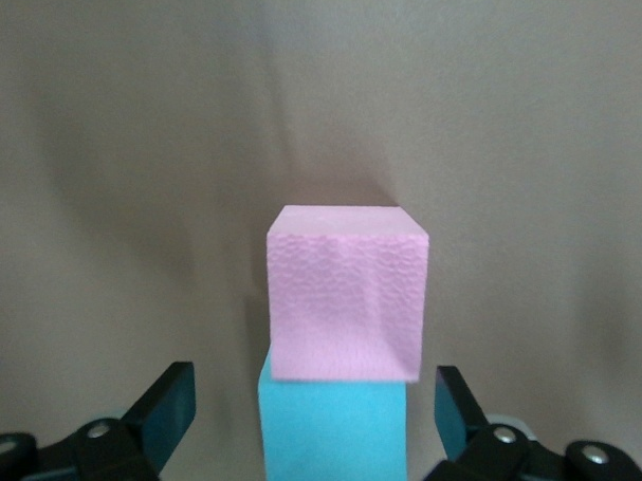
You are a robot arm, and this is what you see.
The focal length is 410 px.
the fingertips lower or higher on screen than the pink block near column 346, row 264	lower
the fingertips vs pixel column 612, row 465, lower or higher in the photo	higher
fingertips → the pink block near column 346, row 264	0.055 m
